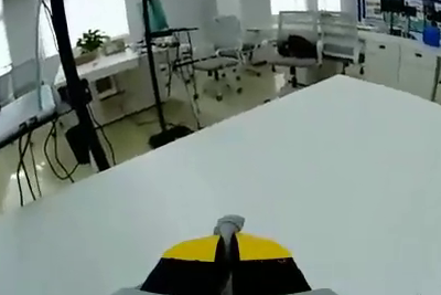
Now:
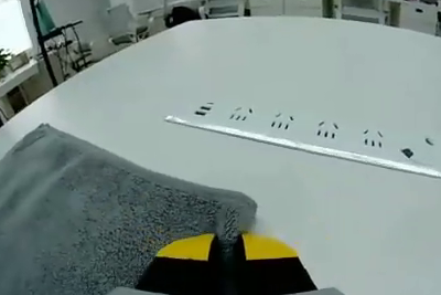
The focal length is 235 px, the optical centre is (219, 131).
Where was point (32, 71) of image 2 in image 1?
[131, 64]
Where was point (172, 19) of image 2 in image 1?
[287, 47]
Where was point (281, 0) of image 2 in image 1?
[397, 53]
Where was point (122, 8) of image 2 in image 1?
[233, 20]
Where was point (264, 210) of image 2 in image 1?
out of view
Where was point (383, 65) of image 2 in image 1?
out of view
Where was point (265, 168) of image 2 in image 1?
out of view
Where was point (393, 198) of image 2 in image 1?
out of view
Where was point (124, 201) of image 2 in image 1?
out of view
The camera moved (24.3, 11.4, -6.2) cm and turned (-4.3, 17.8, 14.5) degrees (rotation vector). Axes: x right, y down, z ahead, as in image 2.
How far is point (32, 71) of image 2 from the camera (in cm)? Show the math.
In image 1: (131, 64)
Lens distortion: too large to triangulate
Estimated depth ≈ 143.7 cm
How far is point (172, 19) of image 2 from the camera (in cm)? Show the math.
In image 1: (287, 47)
Lens distortion: too large to triangulate
Estimated depth ≈ 222.9 cm
